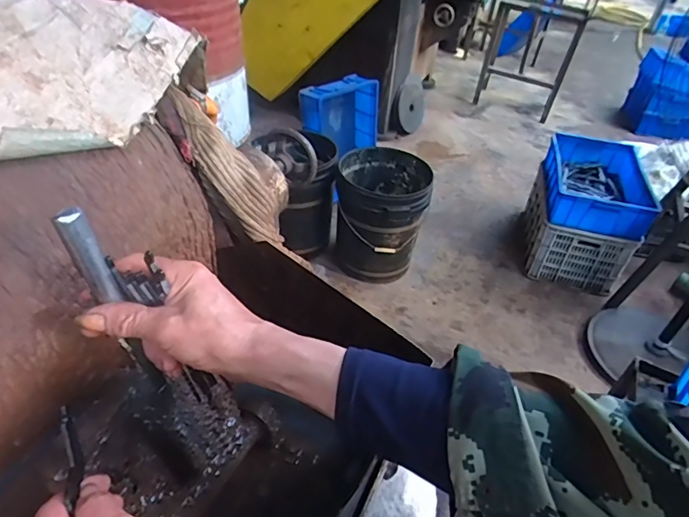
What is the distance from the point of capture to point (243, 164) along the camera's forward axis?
582 mm

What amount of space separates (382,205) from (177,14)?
3.022 ft

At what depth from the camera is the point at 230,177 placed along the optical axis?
1.891 ft

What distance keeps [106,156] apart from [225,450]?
0.337 m

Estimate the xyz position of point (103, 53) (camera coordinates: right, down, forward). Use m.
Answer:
(-0.256, -0.218, 0.511)

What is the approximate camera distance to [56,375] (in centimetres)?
40.0

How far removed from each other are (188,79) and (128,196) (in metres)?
0.336

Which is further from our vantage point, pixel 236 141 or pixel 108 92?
pixel 236 141

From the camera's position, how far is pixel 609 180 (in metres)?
2.009

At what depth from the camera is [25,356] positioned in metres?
0.369

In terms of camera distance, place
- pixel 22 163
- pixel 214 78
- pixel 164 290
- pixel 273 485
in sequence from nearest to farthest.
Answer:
pixel 164 290
pixel 22 163
pixel 273 485
pixel 214 78

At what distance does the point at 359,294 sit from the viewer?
74.23 inches

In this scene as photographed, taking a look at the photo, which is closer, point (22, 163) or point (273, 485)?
point (22, 163)

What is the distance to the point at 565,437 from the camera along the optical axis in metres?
0.300

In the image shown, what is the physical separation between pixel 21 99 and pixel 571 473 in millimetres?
528

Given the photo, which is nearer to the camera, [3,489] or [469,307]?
[3,489]

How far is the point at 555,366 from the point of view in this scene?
5.487 ft

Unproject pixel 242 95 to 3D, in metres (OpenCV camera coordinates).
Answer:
(-0.427, -0.682, 1.995)

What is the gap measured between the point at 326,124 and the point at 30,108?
1965mm

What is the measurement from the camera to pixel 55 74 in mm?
458

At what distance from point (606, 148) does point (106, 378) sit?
2.104 metres

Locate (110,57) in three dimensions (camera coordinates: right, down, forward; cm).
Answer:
(-25.0, -21.5, 51.5)

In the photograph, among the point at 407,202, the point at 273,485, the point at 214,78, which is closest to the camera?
the point at 273,485
